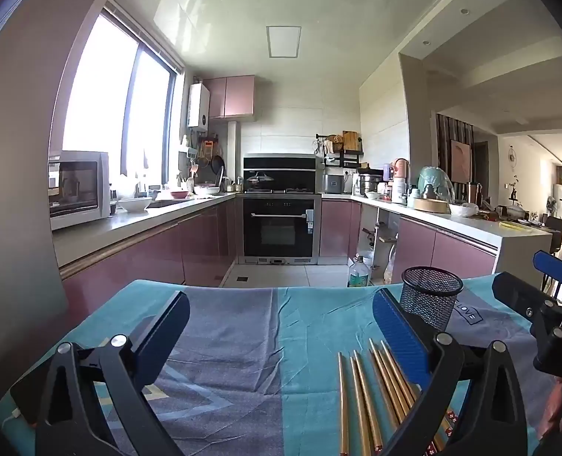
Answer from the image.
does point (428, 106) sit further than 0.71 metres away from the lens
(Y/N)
Y
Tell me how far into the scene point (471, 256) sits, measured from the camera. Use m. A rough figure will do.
0.6
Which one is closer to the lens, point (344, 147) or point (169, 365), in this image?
point (169, 365)
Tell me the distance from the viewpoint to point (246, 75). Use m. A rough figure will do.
2.4
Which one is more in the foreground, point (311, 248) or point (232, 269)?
point (232, 269)
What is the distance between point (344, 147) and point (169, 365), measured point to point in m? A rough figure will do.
2.9
